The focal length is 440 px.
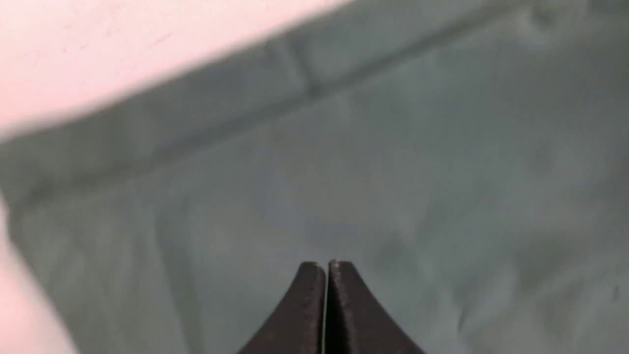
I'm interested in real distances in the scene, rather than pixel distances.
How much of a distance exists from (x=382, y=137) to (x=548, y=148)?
0.072 metres

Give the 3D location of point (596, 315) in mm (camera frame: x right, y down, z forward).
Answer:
(121, 58, 193)

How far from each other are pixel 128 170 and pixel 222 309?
7.2 cm

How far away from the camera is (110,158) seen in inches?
7.59

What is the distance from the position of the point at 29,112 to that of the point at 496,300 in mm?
217

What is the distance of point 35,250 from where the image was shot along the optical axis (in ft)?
0.633

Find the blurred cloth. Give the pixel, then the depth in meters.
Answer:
[393, 147], 0.191 meters

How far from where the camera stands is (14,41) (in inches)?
7.57

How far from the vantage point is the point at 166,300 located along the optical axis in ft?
0.633

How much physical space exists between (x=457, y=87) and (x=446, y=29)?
0.99 inches

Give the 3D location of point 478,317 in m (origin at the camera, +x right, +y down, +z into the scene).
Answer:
(0.070, 0.058, 0.193)

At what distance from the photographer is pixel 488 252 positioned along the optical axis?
0.631ft

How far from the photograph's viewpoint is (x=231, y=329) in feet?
0.633

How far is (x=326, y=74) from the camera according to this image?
190 millimetres

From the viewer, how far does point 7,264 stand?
0.632 ft
